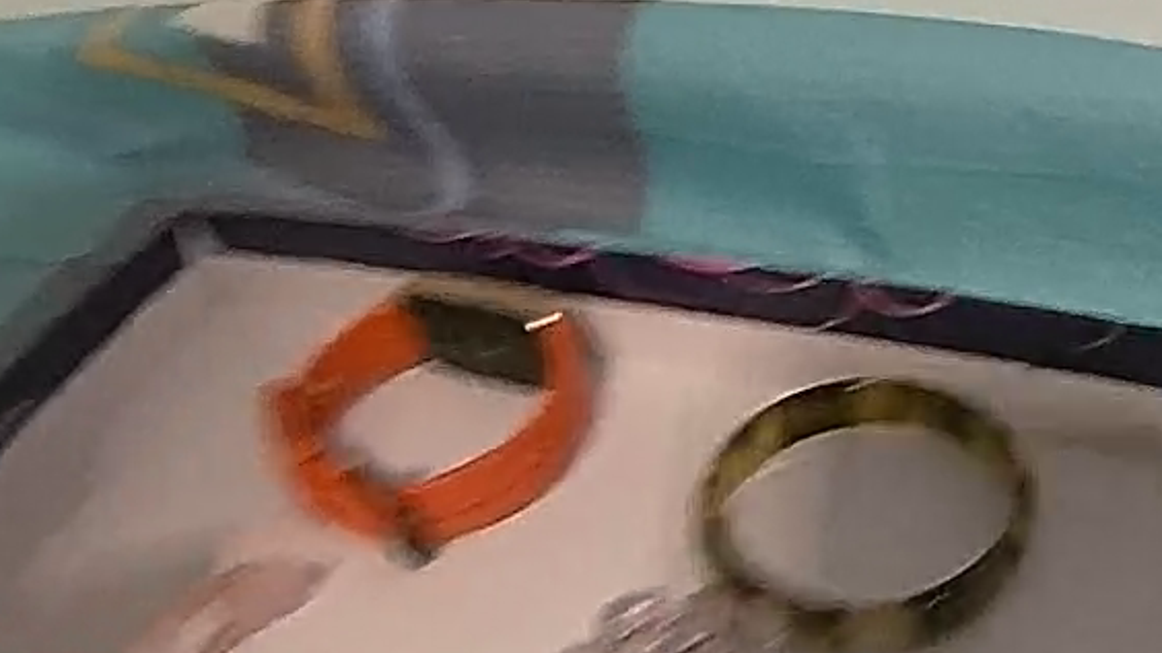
### I'm curious how wide the orange watch is.
2.6 inches

